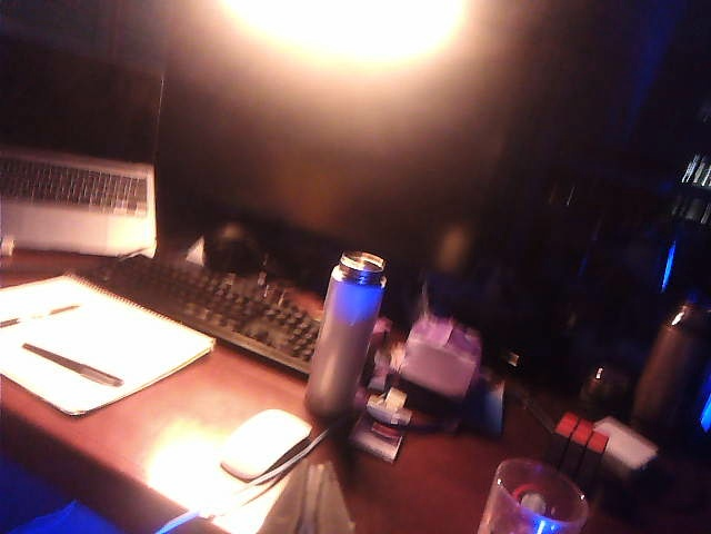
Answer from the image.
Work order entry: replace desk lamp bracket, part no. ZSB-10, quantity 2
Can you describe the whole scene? A reddish-brown desk in a dark room holds a laptop, a black keyboard, a spiral notebook with pens, a white mouse, an open bottle and a clear glass. A bright warm light glows at the top, while blue light tints parts of the scene. The right side is dark and cluttered, and the image is a little blurry.
How far from the camera would you say the keyboard at <223, 306> is? 80.4 cm
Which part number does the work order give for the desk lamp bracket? The part number is ZSB-10.
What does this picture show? It shows a dimly lit, cluttered desk with a laptop, a keyboard, a mouse, a notebook with pens and a bottle, under a bright glow.
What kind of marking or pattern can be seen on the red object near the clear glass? It has dark lines dividing it into red blocks.
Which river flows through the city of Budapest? The Danube flows through Budapest.
